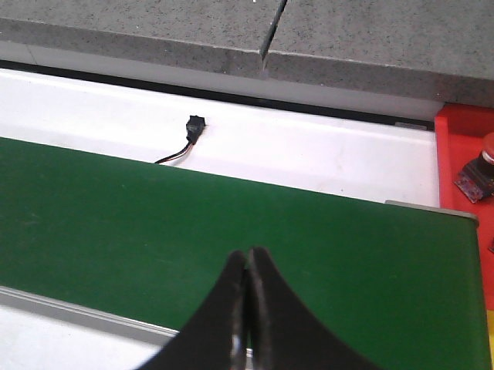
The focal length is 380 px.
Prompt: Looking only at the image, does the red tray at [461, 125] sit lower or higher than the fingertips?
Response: Higher

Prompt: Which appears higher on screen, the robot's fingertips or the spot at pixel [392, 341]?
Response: The robot's fingertips

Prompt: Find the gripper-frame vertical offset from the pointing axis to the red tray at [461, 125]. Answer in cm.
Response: 3.3 cm down

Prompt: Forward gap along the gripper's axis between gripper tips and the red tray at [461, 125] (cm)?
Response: Around 35.5 cm

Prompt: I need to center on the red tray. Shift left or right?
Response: Right

